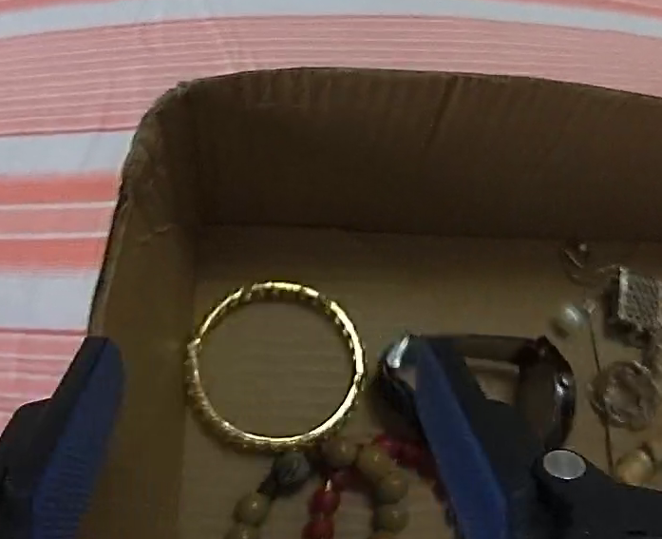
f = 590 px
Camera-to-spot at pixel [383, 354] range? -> ~22.3 centimetres
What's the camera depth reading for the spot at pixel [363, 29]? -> ~33.0 centimetres
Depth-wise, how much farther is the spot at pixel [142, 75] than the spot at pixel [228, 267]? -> ~5.6 centimetres
